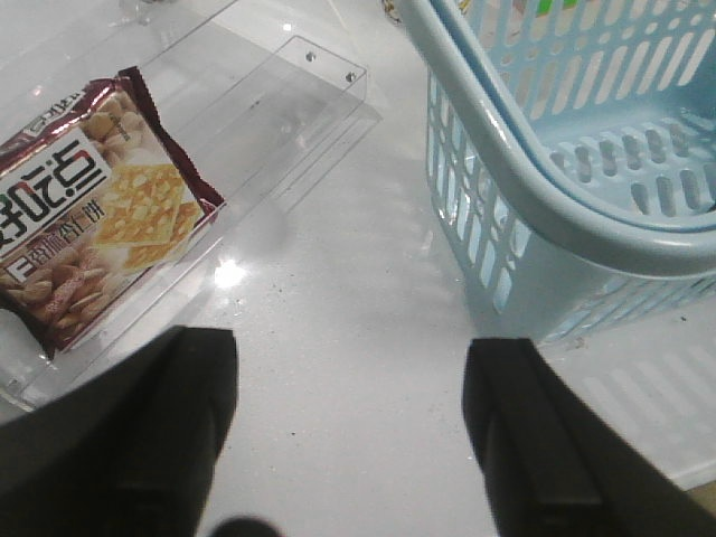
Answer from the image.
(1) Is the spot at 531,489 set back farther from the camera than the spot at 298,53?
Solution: no
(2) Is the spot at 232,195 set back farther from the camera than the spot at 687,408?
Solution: yes
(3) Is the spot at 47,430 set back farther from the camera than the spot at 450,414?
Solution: no
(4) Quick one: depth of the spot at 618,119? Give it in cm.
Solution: ~46.0 centimetres
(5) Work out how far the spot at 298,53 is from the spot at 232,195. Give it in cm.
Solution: ~17.2 centimetres
